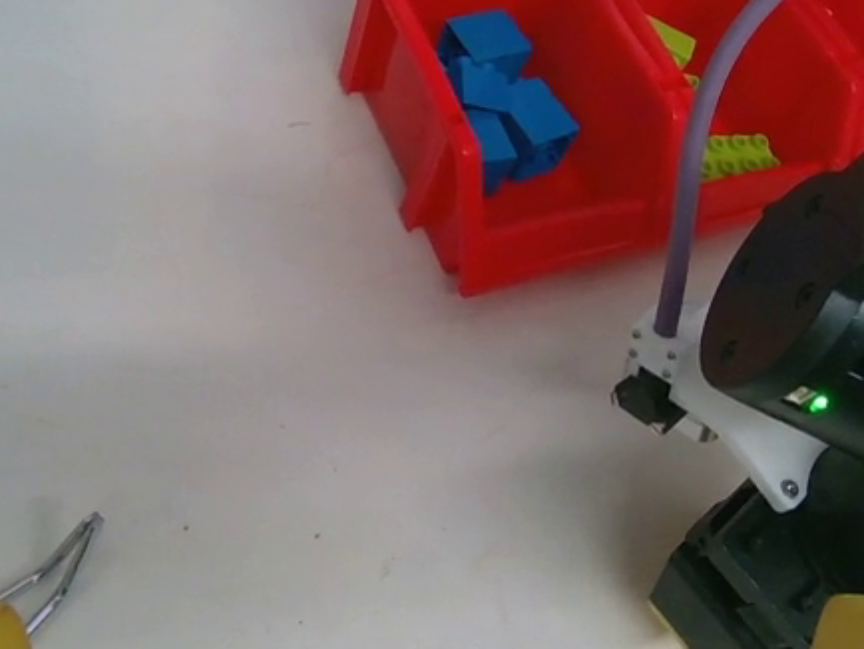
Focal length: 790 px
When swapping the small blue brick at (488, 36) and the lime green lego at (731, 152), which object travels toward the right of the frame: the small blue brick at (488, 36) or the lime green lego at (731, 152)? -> The small blue brick.
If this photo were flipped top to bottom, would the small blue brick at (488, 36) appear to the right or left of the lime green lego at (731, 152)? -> Left.
